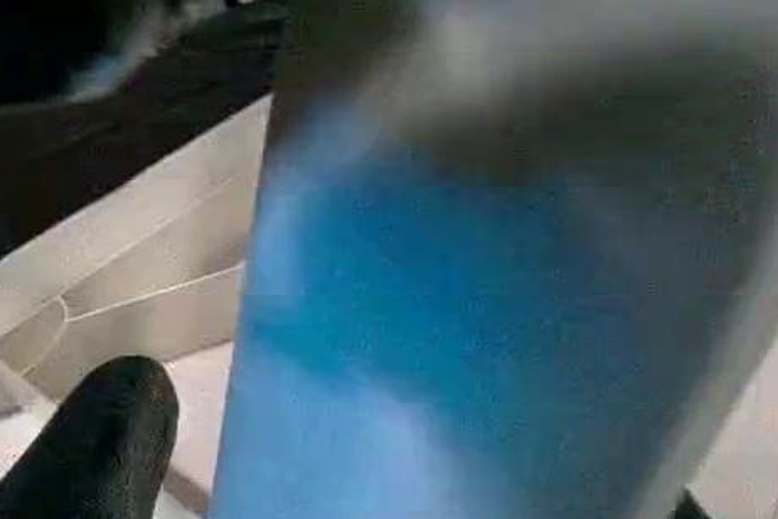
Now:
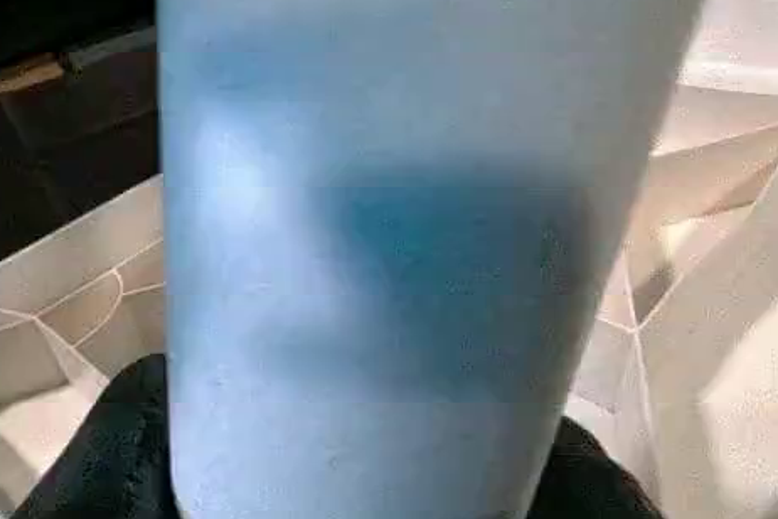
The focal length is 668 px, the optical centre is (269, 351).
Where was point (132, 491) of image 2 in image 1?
on the gripper
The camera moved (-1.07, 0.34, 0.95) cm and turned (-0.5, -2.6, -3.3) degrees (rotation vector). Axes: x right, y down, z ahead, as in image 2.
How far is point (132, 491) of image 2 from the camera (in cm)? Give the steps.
Same point in image 1: it moves with the camera, so can't triangulate
Depth by eye ≈ 7.2 cm
